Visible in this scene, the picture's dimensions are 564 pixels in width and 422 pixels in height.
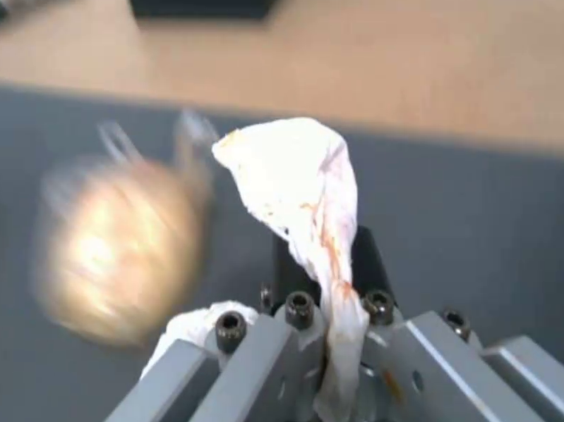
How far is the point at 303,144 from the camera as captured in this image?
12.5cm

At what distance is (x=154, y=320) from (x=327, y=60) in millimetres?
232

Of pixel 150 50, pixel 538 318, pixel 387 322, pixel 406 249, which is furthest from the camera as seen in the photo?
pixel 150 50

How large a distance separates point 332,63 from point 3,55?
16.56 inches

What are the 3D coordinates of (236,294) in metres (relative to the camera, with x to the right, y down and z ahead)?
(-0.023, 0.032, 0.176)

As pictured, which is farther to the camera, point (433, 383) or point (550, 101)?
point (550, 101)

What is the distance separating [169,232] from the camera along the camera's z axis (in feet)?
0.541

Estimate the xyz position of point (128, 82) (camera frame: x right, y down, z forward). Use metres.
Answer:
(-0.153, -0.096, 0.346)

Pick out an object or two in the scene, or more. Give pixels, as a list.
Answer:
- stained tissue (305, 199)

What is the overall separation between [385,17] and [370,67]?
81 mm

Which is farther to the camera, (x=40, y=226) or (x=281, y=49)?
(x=281, y=49)

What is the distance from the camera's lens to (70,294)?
149 millimetres

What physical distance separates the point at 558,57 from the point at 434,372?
29.1 cm

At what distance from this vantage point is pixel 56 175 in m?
0.264

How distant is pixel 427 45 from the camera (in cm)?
30.4

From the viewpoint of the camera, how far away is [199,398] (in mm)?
70

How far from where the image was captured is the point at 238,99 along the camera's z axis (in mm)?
297

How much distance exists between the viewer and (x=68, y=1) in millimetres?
548
